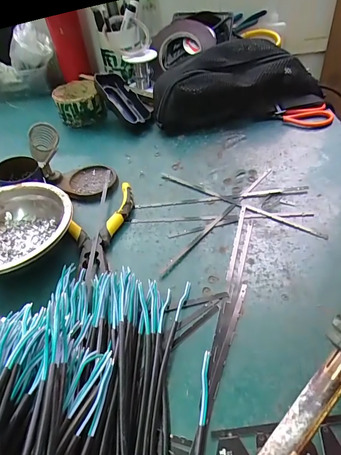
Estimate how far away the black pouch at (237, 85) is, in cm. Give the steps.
Edge pixels: (154, 110), (318, 81)
Real size ≈ 25.8 cm
Size in the image = √((318 − 154)² + (110 − 81)²) = 167 px
Focal length ≈ 310 px
Depth = focal length × real size / size in the image = 310 × 25.8 / 167 = 47.9 cm
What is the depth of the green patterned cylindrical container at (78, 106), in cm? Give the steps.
Edge pixels: (70, 81), (88, 125)
Real size ≈ 8.1 cm
Size in the image = √((88 − 70)² + (125 − 81)²) = 48 px
Depth = focal length × real size / size in the image = 310 × 8.1 / 48 = 52.3 cm
